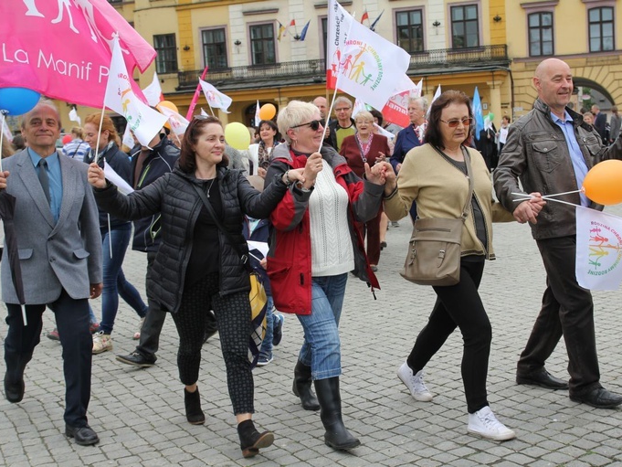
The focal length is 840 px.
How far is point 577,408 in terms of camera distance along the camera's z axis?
5.00 m

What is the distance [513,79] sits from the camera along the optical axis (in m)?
39.6

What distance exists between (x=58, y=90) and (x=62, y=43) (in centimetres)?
32

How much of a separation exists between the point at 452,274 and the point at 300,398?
1427 mm

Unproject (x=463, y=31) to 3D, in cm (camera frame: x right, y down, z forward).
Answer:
(741, -981, 4072)

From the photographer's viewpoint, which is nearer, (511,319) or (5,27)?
(5,27)

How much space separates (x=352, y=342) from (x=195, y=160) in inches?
104

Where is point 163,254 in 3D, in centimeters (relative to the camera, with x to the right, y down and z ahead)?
(-83, 12, 475)

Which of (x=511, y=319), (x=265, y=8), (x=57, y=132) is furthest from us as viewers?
(x=265, y=8)

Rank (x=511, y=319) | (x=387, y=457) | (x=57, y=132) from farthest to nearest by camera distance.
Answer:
(x=511, y=319) → (x=57, y=132) → (x=387, y=457)

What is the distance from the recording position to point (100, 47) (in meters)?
5.40

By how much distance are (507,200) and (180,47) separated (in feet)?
138

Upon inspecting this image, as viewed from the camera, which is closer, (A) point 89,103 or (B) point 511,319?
(A) point 89,103

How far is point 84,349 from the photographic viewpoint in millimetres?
4927

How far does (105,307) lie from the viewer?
7.14 m

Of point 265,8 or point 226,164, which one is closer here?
point 226,164

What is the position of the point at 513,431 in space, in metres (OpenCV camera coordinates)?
(1.11, 1.08, 4.57)

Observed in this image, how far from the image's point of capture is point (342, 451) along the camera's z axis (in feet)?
14.8

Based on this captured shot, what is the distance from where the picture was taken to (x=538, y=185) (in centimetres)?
511

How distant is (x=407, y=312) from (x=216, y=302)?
3.58 m

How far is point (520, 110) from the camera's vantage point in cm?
3902

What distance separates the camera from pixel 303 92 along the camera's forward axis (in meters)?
41.7

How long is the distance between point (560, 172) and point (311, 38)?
38.9m
